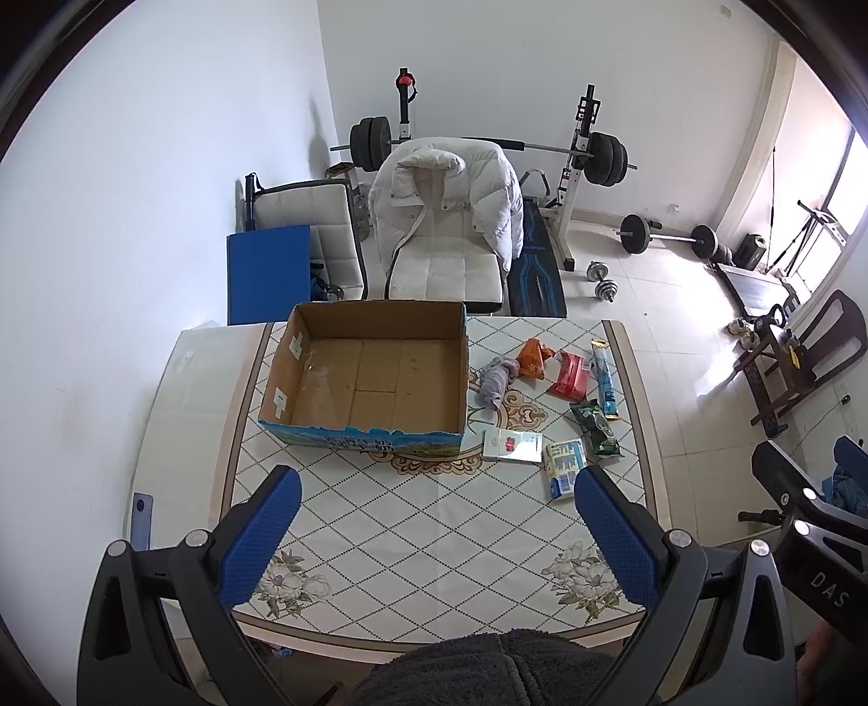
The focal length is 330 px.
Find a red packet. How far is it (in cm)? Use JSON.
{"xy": [570, 374], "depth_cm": 61.6}
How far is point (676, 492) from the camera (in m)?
1.146
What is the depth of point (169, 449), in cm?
55.9
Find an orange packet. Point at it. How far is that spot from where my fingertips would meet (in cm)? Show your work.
Where the fingertips would meet: at (437, 454), depth ~ 13.1 cm
Orange packet: at (534, 360), depth ~ 62.2 cm
Ahead = object depth - fingertip depth = 62.2 - 13.1 = 49.1 cm
Right of the fingertips ~ 18.5 cm
Down from the fingertips ~ -5.1 cm
Total distance = sqrt(ahead**2 + right**2 + down**2) = sqrt(49.1**2 + 18.5**2 + (-5.1)**2) = 52.7 cm
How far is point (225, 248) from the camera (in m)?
0.910
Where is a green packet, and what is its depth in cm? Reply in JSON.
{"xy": [596, 426], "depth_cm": 54.6}
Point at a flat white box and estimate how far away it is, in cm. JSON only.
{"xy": [512, 447], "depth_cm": 56.5}
